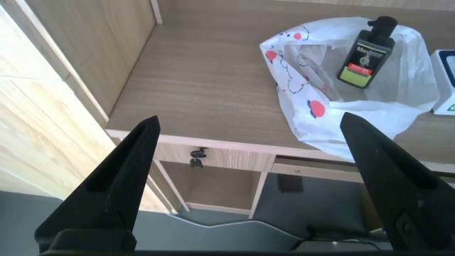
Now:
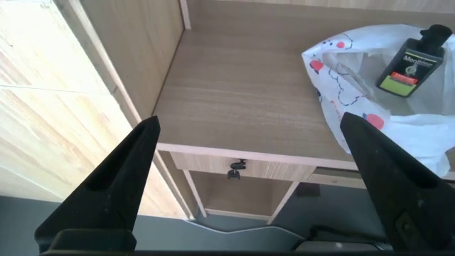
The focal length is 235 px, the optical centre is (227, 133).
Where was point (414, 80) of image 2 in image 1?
[369, 71]
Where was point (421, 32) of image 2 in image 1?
[369, 23]
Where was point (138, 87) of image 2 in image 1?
[97, 76]
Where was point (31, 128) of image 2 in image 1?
out of view
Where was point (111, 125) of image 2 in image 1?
[70, 113]
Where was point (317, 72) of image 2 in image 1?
[271, 61]
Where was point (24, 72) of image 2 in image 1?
out of view
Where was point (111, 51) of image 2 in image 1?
[59, 38]
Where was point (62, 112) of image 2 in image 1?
[22, 99]
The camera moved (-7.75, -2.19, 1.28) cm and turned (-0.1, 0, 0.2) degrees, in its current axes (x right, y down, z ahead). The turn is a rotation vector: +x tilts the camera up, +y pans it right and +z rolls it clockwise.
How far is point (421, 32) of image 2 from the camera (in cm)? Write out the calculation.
In image 1: (369, 23)
Lens distortion: small
Corrected for the turn = (369, 23) rotated by (0.1, 0, -0.2) degrees = (369, 22)
Disparity in x = 369 - 421 = -52 px
Pixels from centre = 369 - 227 = 142 px
Depth = (focal length * move right - pixels from centre * move ahead) / disparity = (235 * (-7.75) - 142 * 1.28) / (-52) = (-1821.25 - 181.76) / (-52) = -2003.01 / (-52) = 38.5 cm
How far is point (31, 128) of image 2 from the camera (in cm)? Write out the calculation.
In image 1: out of view, so can't triangulate
Estimated depth: about 43.2 cm
